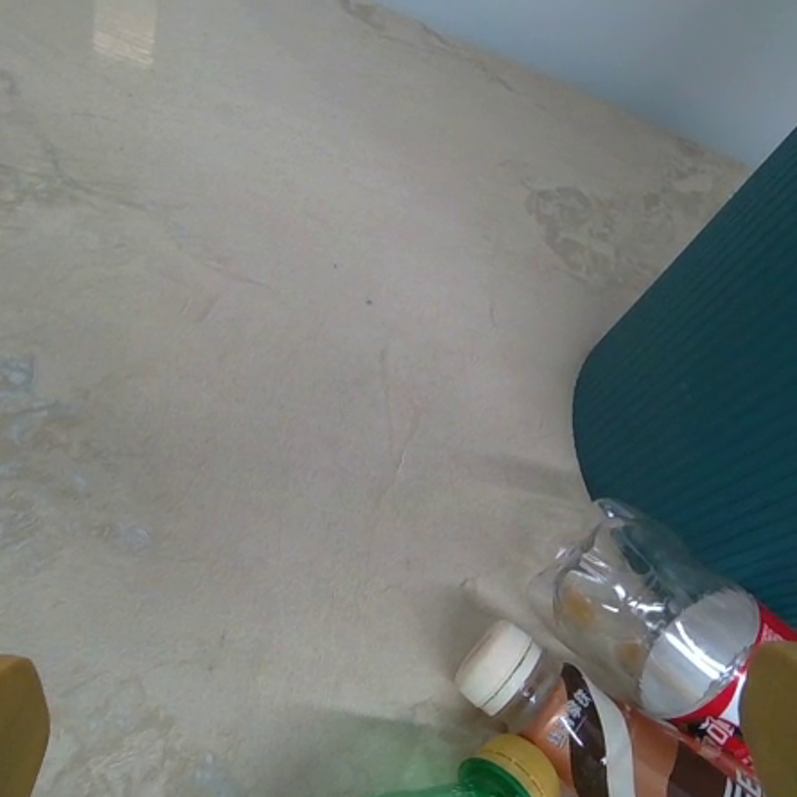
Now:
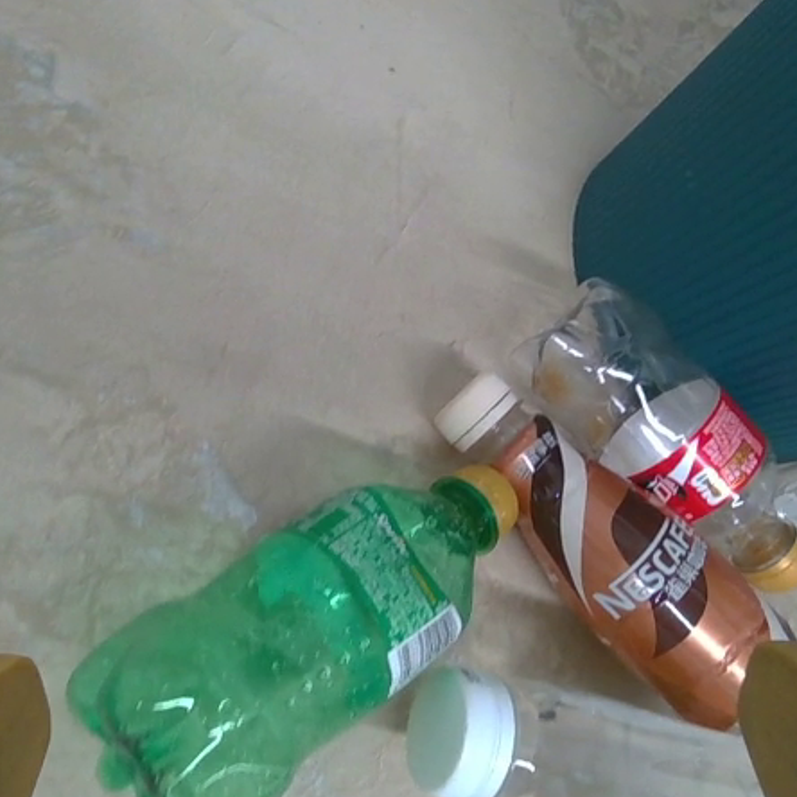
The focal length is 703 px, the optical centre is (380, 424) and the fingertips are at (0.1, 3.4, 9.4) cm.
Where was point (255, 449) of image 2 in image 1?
[264, 752]
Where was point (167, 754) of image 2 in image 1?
out of view
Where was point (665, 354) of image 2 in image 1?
[686, 565]
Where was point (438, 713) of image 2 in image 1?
out of view
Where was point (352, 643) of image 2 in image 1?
out of view
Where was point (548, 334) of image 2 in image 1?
[565, 566]
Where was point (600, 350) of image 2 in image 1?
[623, 582]
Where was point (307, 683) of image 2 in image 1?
out of view
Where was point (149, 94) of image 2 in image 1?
[130, 376]
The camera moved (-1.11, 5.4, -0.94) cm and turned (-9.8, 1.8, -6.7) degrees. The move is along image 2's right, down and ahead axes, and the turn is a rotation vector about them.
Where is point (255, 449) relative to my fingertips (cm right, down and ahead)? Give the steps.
Match in image 1: (264, 752)
Lens distortion: small
Corrected for the turn = (264, 752) rotated by (9.8, -1.8, 6.7) degrees = (220, 601)
Parallax in y = 601 - 449 = 152 px
Pixels from centre = 601 - 424 = 177 px
Depth = (focal length * move down - pixels from centre * move ahead) / parallax = (703 * 5.4 - 177 * (-0.94)) / 152 = (3796.2 - (-166.38)) / 152 = 3962.58 / 152 = 26.1 cm
Right of the camera = (x - centre x) * depth / focal length = (255 - 380) * 26.1 / 703 = -4.6 cm
Down from the camera = (y - centre y) * depth / focal length = (449 - 424) * 26.1 / 703 = 0.9 cm
Offset = (right, down, depth) - fingertips = (-4.6, 0.9, 26.1) - (0.1, 3.4, 9.4) = (-4.7, -2.5, 16.7) cm
Between the fingers? no
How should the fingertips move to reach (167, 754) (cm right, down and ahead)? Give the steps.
Match in image 1: out of view, so can't triangulate
Estimated depth ≈ 16.4 cm
Right of the camera = (x - centre x) * depth / focal length = (167 - 380) * 16.4 / 703 = -5.0 cm
Down from the camera = (y - centre y) * depth / focal length = (754 - 424) * 16.4 / 703 = 7.7 cm
Offset = (right, down, depth) - fingertips = (-5.0, 7.7, 16.4) - (0.1, 3.4, 9.4) = (-5.1, 4.3, 7.0) cm
Between the fingers? no
